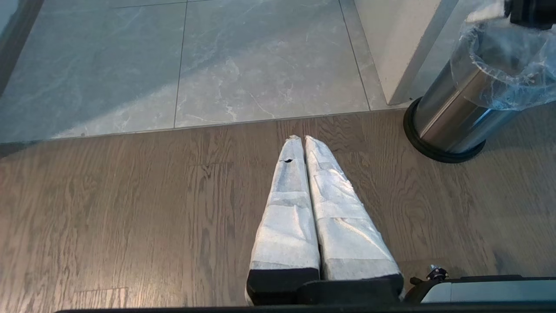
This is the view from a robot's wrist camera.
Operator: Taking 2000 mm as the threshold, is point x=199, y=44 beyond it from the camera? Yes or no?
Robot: No.
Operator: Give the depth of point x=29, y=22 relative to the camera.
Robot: 1086 mm.
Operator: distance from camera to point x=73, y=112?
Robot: 904 mm.
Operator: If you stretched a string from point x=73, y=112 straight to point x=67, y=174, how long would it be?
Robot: 225 mm.
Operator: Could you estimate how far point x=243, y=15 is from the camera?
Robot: 1097 mm.
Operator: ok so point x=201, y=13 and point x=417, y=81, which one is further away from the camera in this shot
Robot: Point x=201, y=13.
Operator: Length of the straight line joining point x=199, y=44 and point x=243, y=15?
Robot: 218 mm.
